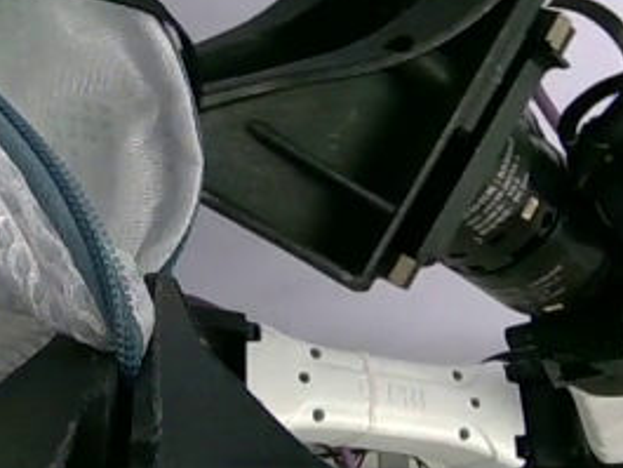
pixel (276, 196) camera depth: 238 mm
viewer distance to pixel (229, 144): 226 mm
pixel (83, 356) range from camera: 102 mm
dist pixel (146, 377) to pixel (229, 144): 134 mm
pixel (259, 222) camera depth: 236 mm
